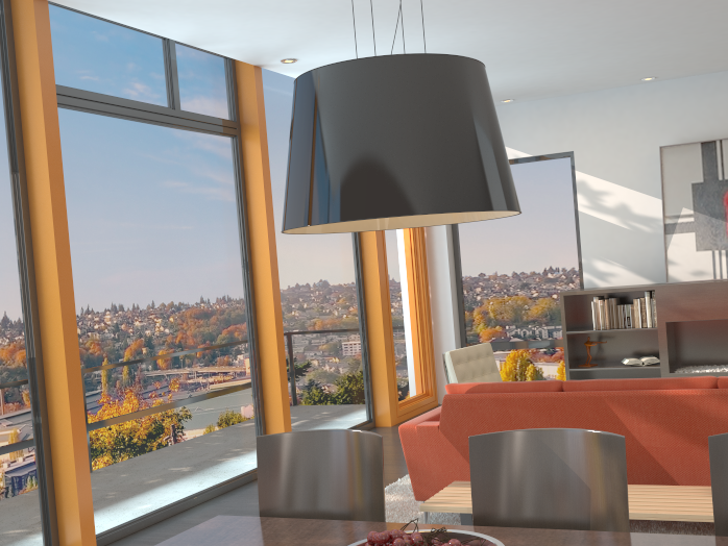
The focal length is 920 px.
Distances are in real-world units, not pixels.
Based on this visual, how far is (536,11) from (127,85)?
108 inches

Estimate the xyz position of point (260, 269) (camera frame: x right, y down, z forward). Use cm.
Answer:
(-80, -3, 716)

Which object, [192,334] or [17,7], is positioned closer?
[17,7]

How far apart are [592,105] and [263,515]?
23.7 feet

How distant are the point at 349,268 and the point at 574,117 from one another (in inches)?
112

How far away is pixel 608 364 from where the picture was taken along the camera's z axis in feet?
29.6

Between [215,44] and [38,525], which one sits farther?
[215,44]

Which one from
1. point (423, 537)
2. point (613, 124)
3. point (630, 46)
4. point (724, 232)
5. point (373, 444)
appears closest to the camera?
point (423, 537)

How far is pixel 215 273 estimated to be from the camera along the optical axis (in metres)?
6.79

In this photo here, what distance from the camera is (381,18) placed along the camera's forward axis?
239 inches

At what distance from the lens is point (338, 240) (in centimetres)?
859

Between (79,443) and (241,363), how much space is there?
1.97 meters

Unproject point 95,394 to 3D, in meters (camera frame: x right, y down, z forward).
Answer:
(-1.61, 0.73, 5.59)

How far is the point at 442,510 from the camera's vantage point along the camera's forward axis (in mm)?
4372

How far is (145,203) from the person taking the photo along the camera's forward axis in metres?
6.15

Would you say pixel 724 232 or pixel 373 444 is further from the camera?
pixel 724 232

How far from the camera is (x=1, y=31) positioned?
5152mm

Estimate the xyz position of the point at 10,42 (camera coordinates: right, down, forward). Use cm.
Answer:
(-194, -127, 517)

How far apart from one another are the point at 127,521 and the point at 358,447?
3178 millimetres

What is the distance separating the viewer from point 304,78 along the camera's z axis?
2.07m

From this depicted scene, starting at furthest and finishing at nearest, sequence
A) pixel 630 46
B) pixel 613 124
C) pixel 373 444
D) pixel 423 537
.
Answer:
pixel 613 124 > pixel 630 46 > pixel 373 444 > pixel 423 537

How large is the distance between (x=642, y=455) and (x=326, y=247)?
14.2 feet

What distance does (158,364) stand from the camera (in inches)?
241
